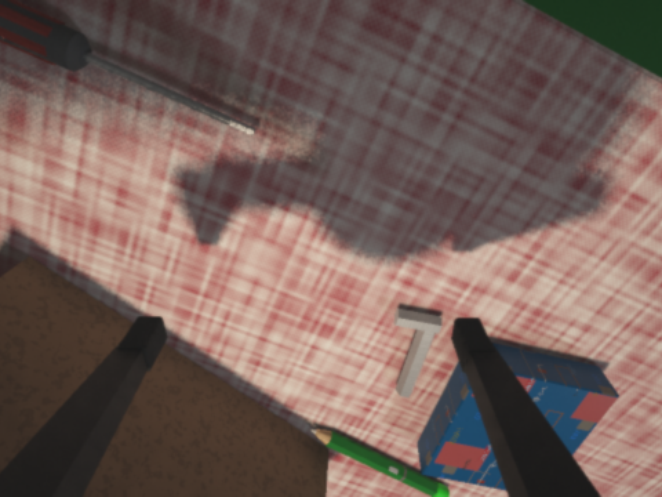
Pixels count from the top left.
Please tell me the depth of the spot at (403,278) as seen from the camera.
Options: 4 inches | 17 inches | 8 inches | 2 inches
8 inches
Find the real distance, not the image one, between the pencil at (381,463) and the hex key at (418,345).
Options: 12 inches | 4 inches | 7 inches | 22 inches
4 inches
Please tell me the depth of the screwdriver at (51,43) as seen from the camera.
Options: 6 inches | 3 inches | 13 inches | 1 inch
6 inches
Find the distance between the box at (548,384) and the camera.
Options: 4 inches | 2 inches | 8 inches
8 inches
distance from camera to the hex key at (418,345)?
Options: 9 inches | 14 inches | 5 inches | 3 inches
9 inches
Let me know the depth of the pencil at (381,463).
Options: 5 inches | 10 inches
10 inches
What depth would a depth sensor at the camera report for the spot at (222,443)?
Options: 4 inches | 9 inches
9 inches
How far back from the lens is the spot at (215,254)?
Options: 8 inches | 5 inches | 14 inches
8 inches
